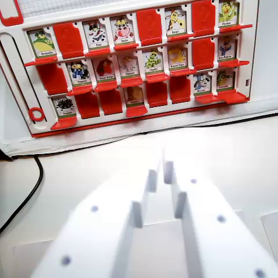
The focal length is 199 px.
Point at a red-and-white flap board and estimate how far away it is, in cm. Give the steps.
Pixel: (11, 69)
Endpoints: (1, 68), (253, 68)
Size in pixels = 253 - 1 = 252 px
Actual size ≈ 31.4 cm
Depth = focal length × actual size / size in pixels = 199 × 31.4 / 252 = 24.8 cm
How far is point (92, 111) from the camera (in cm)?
27.1
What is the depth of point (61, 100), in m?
0.269
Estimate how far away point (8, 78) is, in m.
0.245
